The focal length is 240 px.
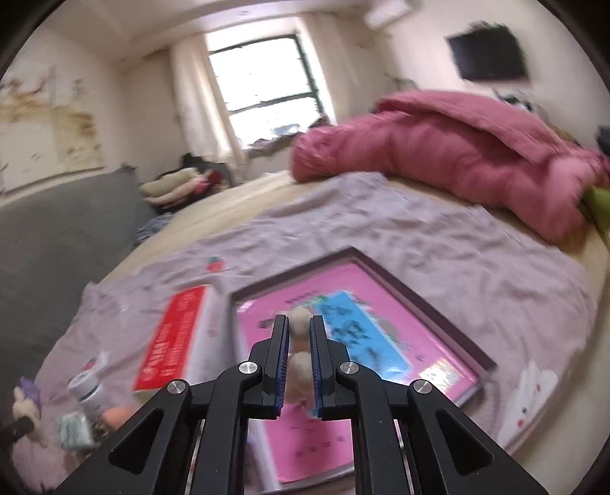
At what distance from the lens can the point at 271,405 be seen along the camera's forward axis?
62 millimetres

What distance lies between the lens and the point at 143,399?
162 millimetres

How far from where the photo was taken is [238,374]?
7.0 centimetres

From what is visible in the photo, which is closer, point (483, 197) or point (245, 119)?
point (483, 197)

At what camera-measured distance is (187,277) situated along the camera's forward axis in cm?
54.3

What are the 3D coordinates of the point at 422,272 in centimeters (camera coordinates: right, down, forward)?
(18.3, 1.8, 32.3)

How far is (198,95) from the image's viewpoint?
2.088m

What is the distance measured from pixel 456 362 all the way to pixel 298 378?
178 millimetres

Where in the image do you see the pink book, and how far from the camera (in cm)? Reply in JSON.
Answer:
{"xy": [419, 330], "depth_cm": 24.3}

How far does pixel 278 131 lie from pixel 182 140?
1.557 metres

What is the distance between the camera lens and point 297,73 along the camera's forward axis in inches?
114.72

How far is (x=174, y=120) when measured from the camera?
2.197 meters

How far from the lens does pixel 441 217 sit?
389mm

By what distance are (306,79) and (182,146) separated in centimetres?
227.8

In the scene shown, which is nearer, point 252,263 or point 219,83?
point 252,263

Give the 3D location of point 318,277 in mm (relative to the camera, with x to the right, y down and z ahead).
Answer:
(28, 27, 391)

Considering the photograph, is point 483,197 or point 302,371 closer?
point 302,371

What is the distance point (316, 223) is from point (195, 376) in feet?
1.554

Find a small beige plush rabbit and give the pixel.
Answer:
[299, 323]
